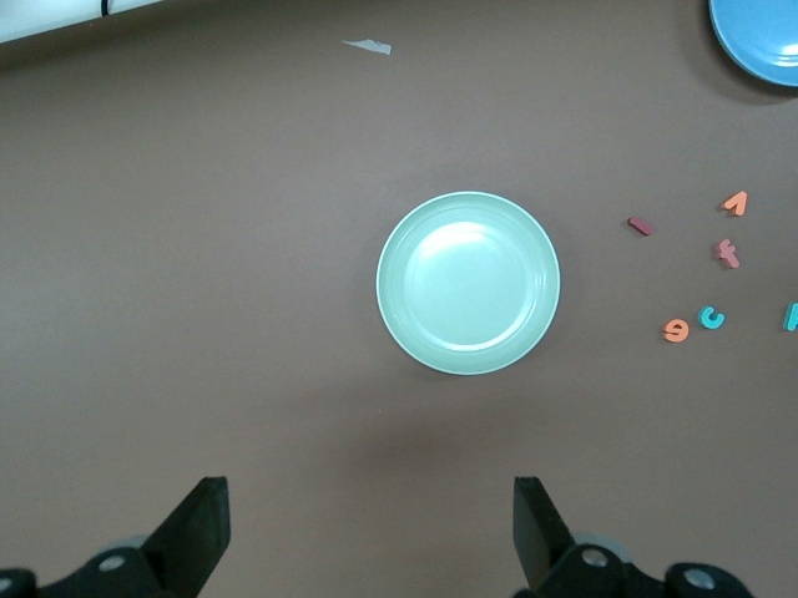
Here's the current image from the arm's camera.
[INFO] breadth of the green plate: 0.195 meters
[INFO] sensor-to-green plate distance: 0.536 meters
